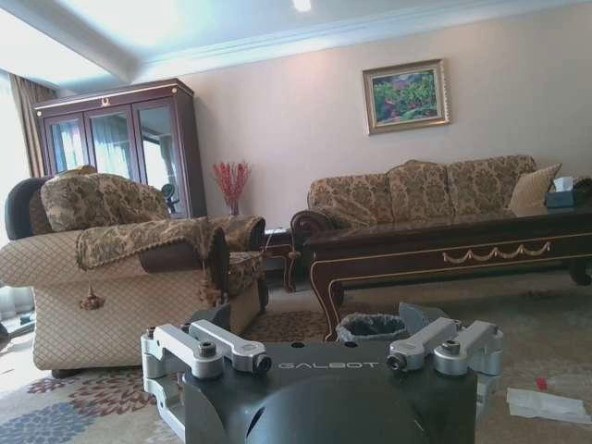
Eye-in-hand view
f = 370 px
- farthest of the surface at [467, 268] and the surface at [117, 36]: the surface at [117, 36]
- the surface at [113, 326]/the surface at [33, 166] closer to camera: the surface at [113, 326]
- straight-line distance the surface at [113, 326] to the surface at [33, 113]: 3.22 metres
